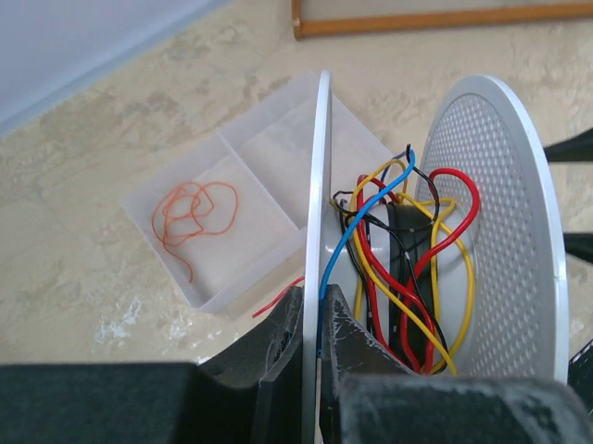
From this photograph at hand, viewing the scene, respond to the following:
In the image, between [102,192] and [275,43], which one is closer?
[102,192]

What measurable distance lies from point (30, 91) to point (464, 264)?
692 millimetres

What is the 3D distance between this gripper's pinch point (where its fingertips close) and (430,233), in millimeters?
53

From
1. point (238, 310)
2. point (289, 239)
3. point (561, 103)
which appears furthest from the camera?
point (561, 103)

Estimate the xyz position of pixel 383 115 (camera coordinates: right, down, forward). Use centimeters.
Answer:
(12.3, -15.0, 55.2)

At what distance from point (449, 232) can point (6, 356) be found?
564 millimetres

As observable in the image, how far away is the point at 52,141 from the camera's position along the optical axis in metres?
0.604

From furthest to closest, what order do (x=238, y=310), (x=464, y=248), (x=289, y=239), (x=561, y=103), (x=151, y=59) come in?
(x=151, y=59) > (x=561, y=103) > (x=238, y=310) > (x=289, y=239) > (x=464, y=248)

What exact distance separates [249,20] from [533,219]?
0.629 metres

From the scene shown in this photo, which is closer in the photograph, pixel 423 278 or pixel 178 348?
pixel 423 278

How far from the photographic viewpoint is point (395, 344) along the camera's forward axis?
149mm

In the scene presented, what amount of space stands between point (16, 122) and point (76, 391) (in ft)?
2.377

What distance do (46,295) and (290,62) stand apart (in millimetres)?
454

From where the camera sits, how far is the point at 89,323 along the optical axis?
20.13 inches

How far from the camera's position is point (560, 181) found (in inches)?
19.26

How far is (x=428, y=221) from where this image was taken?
0.162 m

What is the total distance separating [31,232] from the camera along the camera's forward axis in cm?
56.1

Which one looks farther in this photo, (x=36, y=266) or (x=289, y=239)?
(x=36, y=266)

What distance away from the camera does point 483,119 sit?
0.145 meters

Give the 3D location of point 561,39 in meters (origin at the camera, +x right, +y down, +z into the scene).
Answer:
(0.398, -0.275, 0.556)

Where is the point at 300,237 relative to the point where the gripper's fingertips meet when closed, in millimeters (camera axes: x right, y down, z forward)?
(-2, -8, 328)

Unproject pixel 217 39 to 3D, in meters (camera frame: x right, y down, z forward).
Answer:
(-0.120, -0.282, 0.629)

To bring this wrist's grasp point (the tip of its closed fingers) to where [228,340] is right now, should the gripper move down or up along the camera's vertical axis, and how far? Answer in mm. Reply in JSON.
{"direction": "down", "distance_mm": 115}

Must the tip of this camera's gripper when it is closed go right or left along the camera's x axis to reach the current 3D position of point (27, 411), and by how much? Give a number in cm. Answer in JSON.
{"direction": "left", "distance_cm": 2.9}

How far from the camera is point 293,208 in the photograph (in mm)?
523

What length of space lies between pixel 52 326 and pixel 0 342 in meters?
0.063

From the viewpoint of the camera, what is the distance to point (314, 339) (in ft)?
0.325
